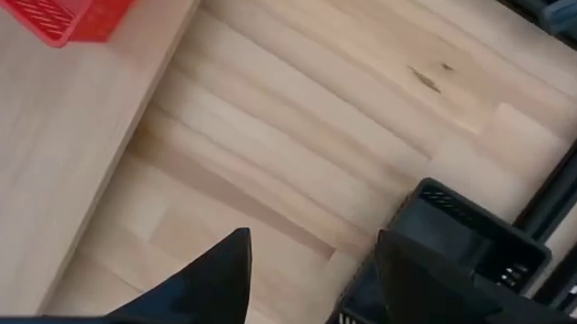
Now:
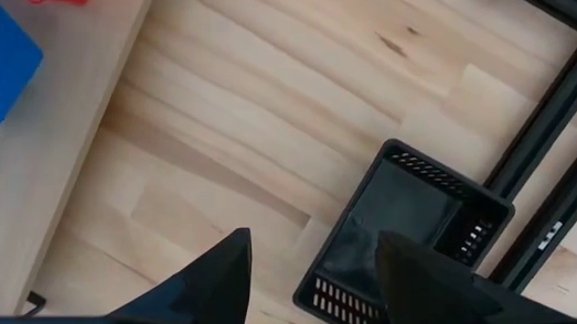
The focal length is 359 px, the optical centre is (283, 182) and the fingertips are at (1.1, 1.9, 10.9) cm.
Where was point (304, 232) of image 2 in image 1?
[329, 265]
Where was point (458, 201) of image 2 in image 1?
[487, 240]
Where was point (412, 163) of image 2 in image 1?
[443, 201]
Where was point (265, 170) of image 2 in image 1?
[290, 200]
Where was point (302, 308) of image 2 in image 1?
out of view
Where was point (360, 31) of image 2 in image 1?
[392, 64]
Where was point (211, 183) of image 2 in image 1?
[235, 211]
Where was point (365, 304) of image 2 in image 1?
out of view
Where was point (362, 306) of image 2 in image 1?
out of view
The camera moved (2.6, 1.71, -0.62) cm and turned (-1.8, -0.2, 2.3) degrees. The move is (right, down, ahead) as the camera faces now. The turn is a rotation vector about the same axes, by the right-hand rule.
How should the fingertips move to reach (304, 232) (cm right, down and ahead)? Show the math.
Match in image 1: (329, 265)
Lens distortion: small
Without the rotation = (329, 265) rotated by (1.8, 0.2, -2.3) degrees = (333, 251)
Shift in x = 333 - 304 = 29 px
Pixels from centre = 333 - 283 = 50 px
Depth = (focal length * move right - pixels from centre * move ahead) / shift = (359 * 2.6 - 50 * (-0.62)) / 29 = (933.4 - (-31)) / 29 = 964.4 / 29 = 33.3 cm
Right of the camera = (x - centre x) * depth / focal length = (304 - 283) * 33.3 / 359 = 1.9 cm
Down from the camera = (y - centre y) * depth / focal length = (232 - 182) * 33.3 / 359 = 4.6 cm
Offset = (right, down, depth) - fingertips = (1.9, 4.6, 33.3) - (1.1, 1.9, 10.9) = (0.8, 2.7, 22.4) cm
Is that point where the fingertips would close? no
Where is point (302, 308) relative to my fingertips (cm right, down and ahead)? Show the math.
Match in image 1: out of view, so can't triangulate
Estimated depth: about 29.4 cm
Right of the camera = (x - centre x) * depth / focal length = (302 - 283) * 29.4 / 359 = 1.6 cm
Down from the camera = (y - centre y) * depth / focal length = (308 - 182) * 29.4 / 359 = 10.3 cm
Offset = (right, down, depth) - fingertips = (1.6, 10.3, 29.4) - (1.1, 1.9, 10.9) = (0.5, 8.4, 18.5) cm
Is that point where the fingertips would close? no
